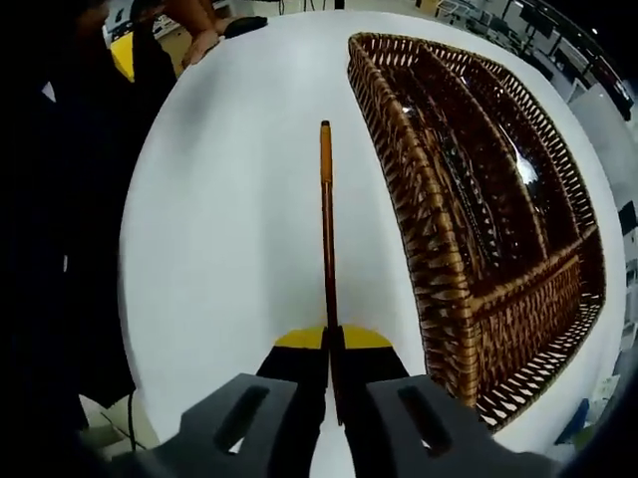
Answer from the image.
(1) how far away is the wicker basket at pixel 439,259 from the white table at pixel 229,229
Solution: approx. 5.4 inches
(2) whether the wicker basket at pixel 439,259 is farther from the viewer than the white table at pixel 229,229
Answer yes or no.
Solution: no
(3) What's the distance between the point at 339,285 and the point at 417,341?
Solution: approx. 2.6 inches
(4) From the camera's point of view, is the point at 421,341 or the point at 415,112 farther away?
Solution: the point at 415,112
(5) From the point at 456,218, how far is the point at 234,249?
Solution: approx. 6.4 inches
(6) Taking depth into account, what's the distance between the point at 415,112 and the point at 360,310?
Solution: approx. 7.1 inches
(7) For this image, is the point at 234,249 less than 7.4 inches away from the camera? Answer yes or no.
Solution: yes
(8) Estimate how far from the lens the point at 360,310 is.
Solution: approx. 5.0 inches
